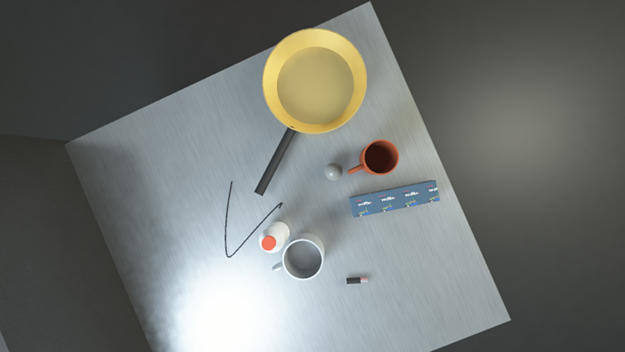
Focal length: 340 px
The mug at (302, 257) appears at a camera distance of 81.8 centimeters.
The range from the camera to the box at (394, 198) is 76.3 centimeters.
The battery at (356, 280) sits 80.0 centimeters from the camera.
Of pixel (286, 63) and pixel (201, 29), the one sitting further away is pixel (201, 29).
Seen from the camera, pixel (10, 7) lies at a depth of 151.6 centimeters.
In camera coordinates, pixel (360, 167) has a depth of 71.1 centimeters.
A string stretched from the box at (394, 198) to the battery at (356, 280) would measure 21.4 centimeters.
